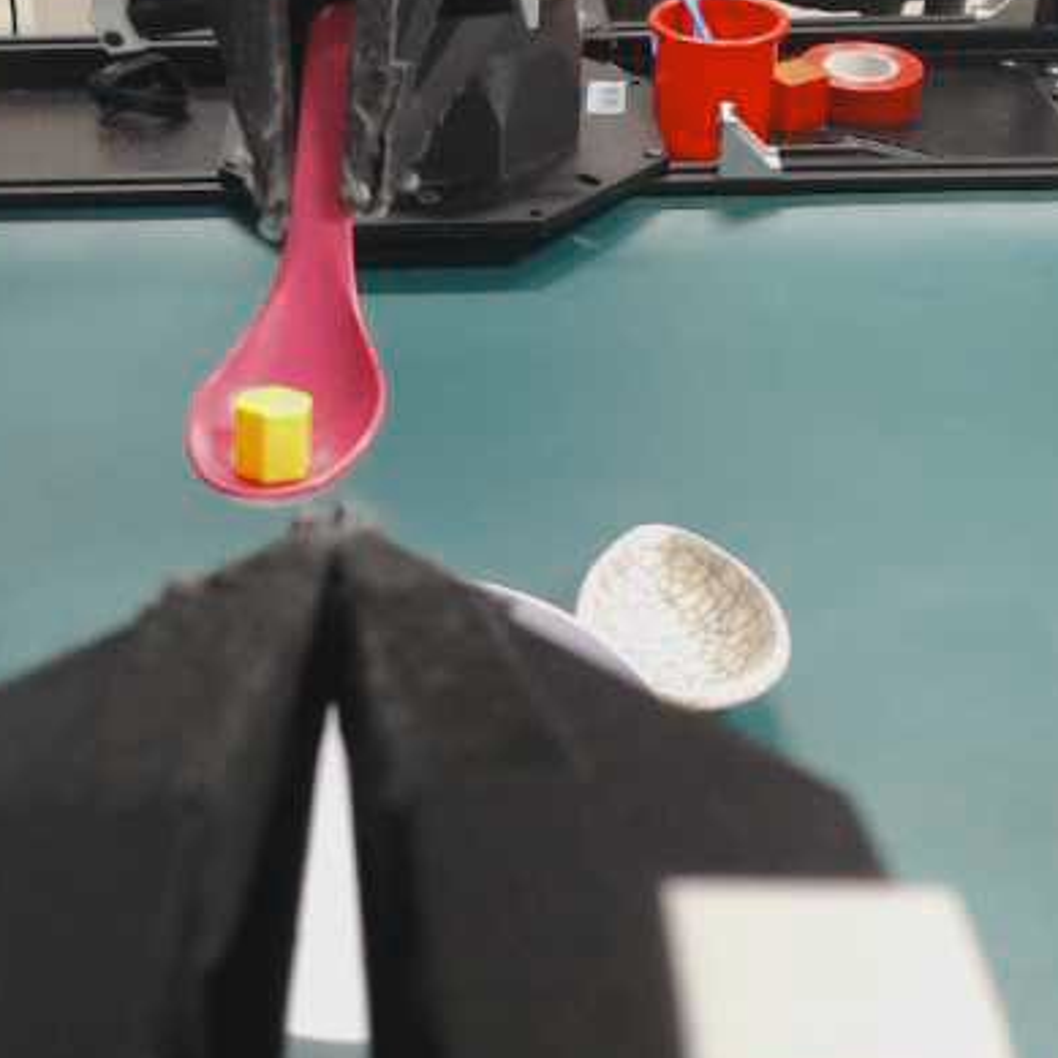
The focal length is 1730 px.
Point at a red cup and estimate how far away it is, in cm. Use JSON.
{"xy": [697, 74], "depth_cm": 84.1}
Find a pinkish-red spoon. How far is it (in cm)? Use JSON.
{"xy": [305, 344], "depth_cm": 30.4}
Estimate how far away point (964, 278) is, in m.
0.747
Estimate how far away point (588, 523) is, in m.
0.618
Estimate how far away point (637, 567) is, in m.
0.568
